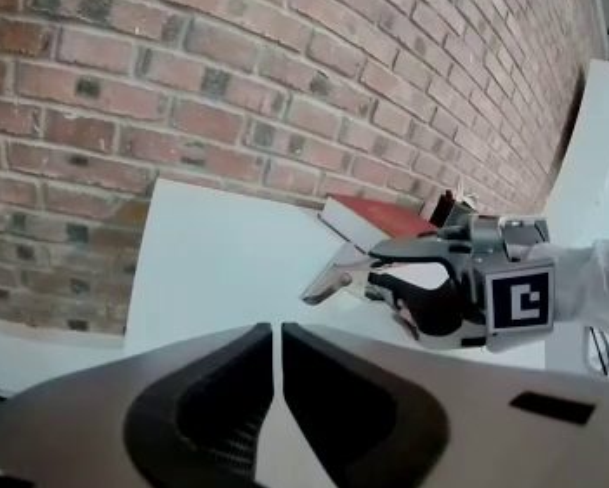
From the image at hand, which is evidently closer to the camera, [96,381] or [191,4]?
[96,381]

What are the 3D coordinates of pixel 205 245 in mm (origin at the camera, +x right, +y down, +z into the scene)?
(-105, 4, 267)

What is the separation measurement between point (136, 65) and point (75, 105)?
0.350 ft

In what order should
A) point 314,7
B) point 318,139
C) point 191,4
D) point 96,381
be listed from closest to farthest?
1. point 96,381
2. point 191,4
3. point 314,7
4. point 318,139

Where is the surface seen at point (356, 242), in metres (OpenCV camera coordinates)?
(0.084, -0.002, 0.426)

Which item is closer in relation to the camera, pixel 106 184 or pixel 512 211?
pixel 106 184

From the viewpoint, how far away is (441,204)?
2.124 ft

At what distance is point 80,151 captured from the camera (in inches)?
11.28

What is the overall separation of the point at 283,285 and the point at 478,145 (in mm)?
779

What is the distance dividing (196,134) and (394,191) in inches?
18.68

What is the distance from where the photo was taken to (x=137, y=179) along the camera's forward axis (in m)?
0.351

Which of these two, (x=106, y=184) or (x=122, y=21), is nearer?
(x=122, y=21)

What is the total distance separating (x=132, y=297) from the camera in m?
0.170

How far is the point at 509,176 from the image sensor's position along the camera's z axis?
91.1 centimetres

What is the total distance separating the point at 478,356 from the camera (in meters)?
0.273

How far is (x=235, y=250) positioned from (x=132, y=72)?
290mm

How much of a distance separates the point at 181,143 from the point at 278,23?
0.244 metres

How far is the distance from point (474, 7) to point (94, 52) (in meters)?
0.821

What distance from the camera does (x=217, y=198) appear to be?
0.386m

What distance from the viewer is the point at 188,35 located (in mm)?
270

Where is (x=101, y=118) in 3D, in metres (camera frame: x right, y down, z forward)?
(-0.289, -0.172, 0.278)

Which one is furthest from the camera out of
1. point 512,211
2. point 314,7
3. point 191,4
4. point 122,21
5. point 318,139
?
point 512,211

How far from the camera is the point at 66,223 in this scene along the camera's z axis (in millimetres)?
329
